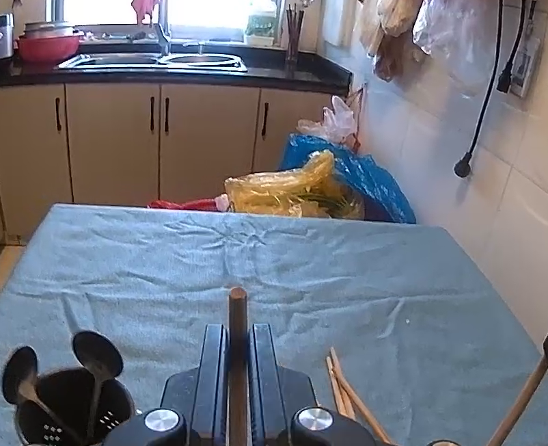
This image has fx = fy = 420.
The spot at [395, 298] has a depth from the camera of 0.55 m.
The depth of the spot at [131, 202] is 1.65 m.
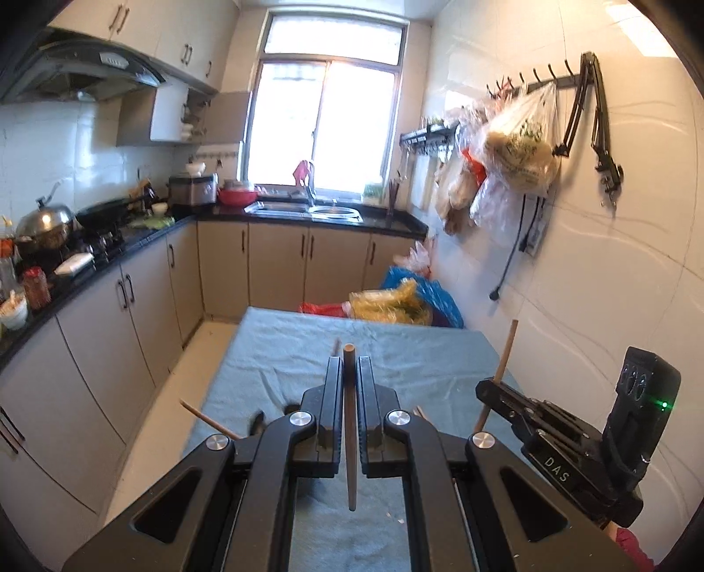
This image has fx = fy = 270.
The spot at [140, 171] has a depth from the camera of 1.30 m.
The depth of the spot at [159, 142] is 1.19 m.
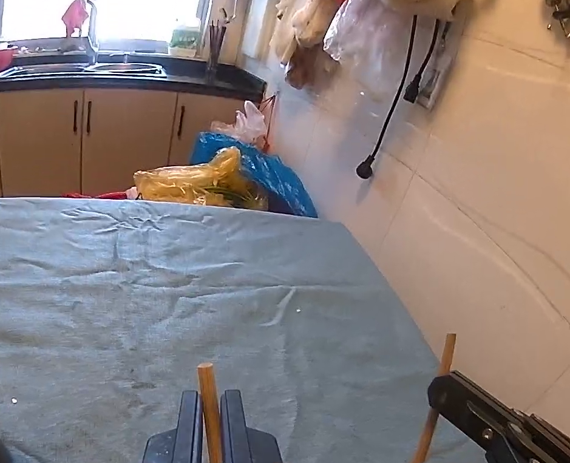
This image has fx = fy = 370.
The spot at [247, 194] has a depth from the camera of 1.02 m.
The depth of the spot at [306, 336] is 0.43 m.
